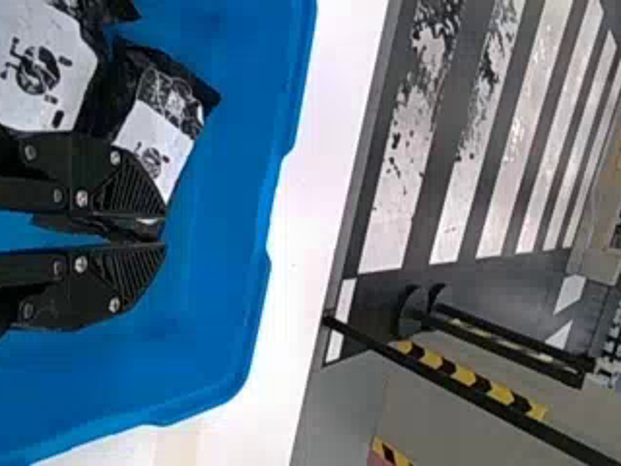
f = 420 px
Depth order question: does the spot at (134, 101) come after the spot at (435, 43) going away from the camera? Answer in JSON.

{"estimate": false}

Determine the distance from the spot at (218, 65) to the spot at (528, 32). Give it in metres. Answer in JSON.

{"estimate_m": 2.99}

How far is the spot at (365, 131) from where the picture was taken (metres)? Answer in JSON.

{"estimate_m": 1.74}

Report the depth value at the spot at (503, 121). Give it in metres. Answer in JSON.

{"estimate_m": 2.79}

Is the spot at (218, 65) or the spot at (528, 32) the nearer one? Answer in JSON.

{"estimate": "spot at (218, 65)"}

